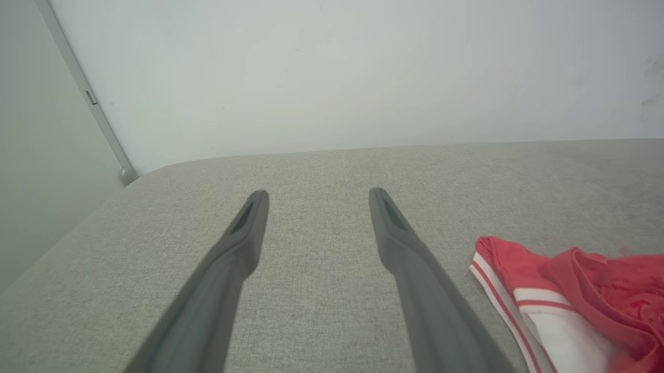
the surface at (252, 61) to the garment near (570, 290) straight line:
26.1 inches
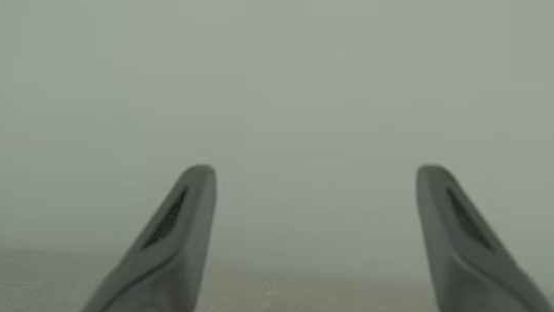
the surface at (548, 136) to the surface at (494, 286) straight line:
22.3 inches
